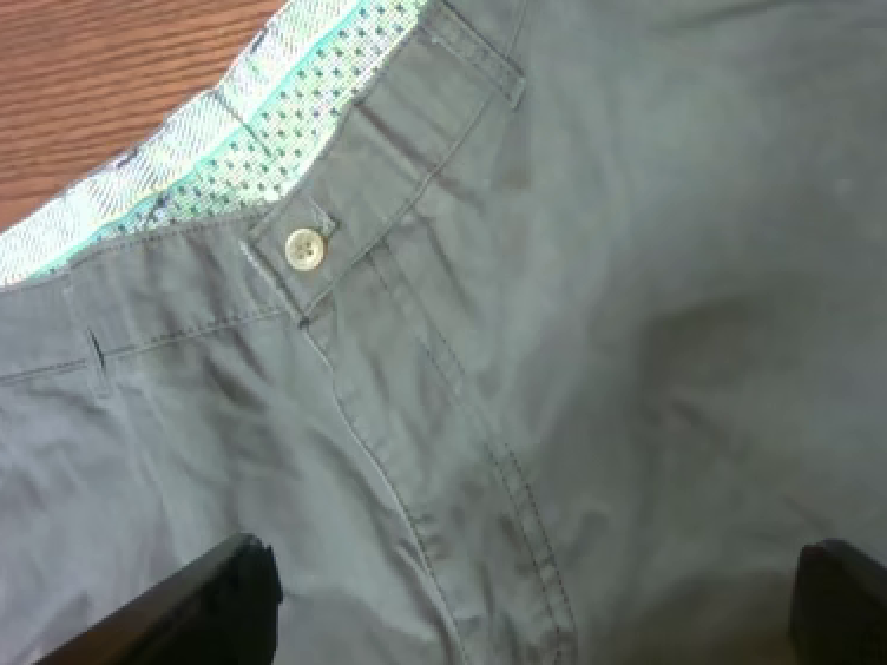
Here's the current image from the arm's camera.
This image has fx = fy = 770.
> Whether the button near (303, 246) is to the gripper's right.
No
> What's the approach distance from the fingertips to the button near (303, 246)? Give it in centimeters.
18.3
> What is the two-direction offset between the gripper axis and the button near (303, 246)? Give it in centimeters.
left: 8.3, down: 2.5
